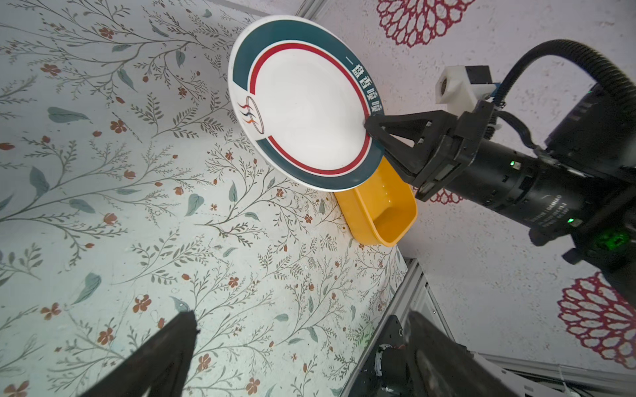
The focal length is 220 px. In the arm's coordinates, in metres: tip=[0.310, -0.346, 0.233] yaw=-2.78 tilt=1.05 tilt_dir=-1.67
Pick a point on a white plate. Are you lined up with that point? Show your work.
White plate: pixel (303, 93)
Spot straight below the gripper: (174, 312)
Offset right in the picture: about 0.049 m
Offset up in the picture: about 0.203 m
Picture right, in the arm's axes = (cos(yaw), sin(yaw)) = (cos(-2.78), sin(-2.78)) = (-0.935, -0.354)
Picture up, in the arm's axes = (-sin(yaw), cos(yaw)) = (0.354, -0.935)
Move = offset right * picture right + offset up * picture up = 0.049 * (-0.935, -0.354) + 0.203 * (0.354, -0.935) = (0.026, -0.207) m
Target = tip + move = (0.310, -0.346) + (0.026, -0.207) = (0.336, -0.553) m
Length of the move = sqrt(0.026^2 + (-0.207)^2) = 0.209 m
Lined up (within 0.02 m)? 0.209 >= 0.02, so no
